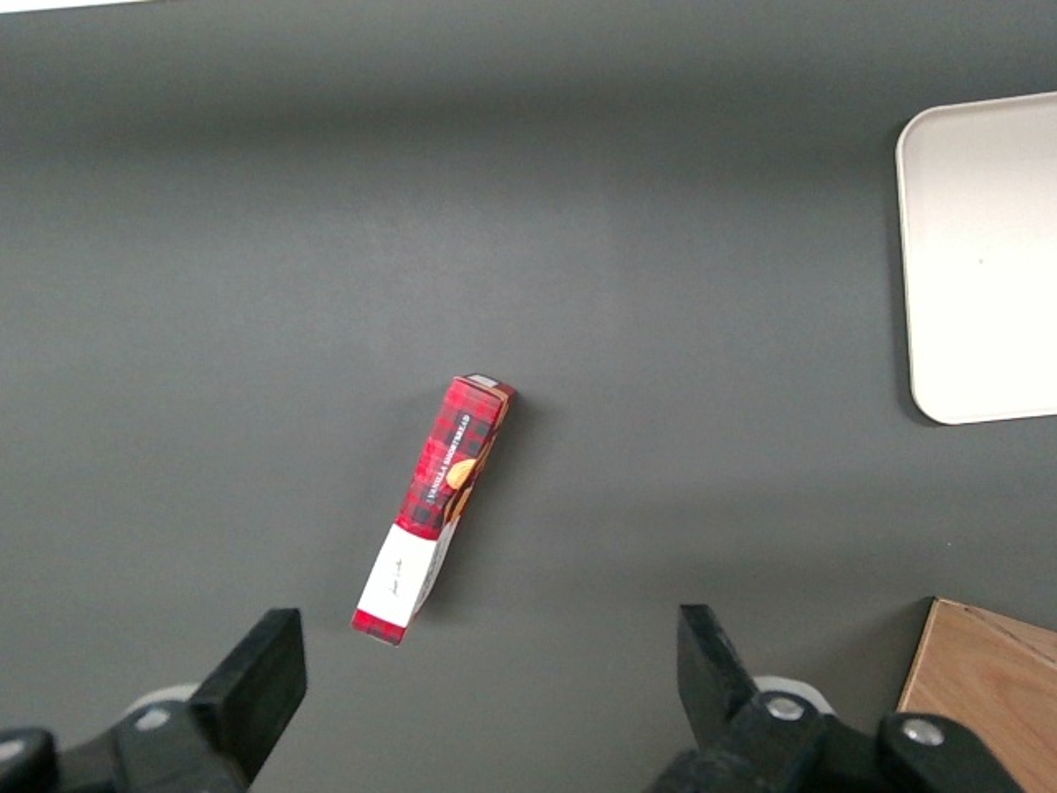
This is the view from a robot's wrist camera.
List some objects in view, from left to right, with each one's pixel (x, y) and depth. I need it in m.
1. red cookie box: [458, 446], 0.476 m
2. white tray: [978, 180], 0.533 m
3. wooden block: [995, 674], 0.476 m

